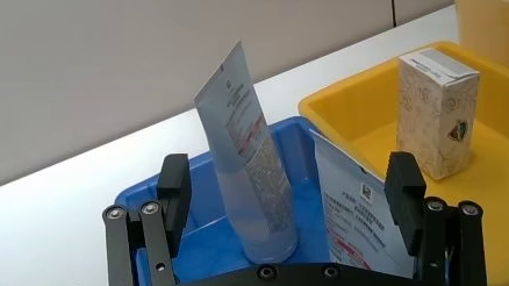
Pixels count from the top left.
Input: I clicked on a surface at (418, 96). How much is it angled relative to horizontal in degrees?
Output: 87
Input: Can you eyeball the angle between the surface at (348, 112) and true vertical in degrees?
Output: 4
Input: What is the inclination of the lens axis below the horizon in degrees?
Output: 38
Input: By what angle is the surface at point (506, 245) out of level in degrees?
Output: 1
